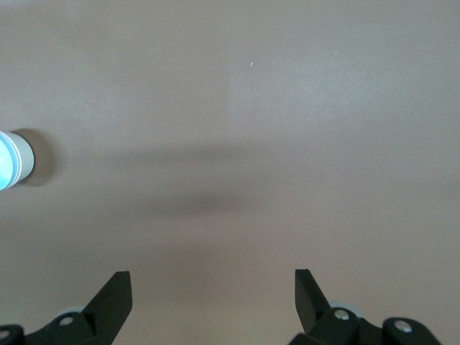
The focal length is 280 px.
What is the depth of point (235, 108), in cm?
50.2
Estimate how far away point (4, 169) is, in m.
0.51
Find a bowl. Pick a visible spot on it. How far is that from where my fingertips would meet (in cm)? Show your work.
Where the fingertips would meet: at (213, 274), depth ≈ 16.4 cm
Bowl: at (13, 162), depth ≈ 52.4 cm
Ahead = object depth - fingertip depth = 52.4 - 16.4 = 36.0 cm
Right of the fingertips ≈ -40.5 cm
Down from the fingertips ≈ -8.2 cm
Straight-line distance = √(ahead² + right² + down²) = √(36.0² + (-40.5)² + (-8.2)²) = 54.8 cm
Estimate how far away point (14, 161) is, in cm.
52.5
